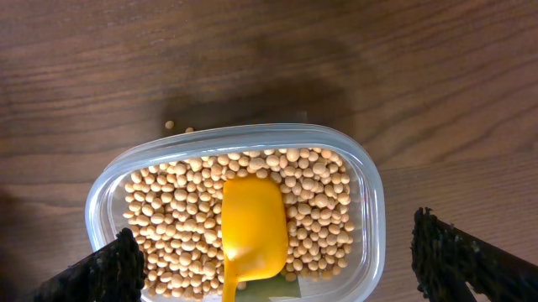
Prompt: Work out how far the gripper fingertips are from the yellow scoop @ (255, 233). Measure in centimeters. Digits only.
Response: 6.2

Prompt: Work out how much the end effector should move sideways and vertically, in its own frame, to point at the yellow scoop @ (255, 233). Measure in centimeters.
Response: 0.7 left and 3.7 down

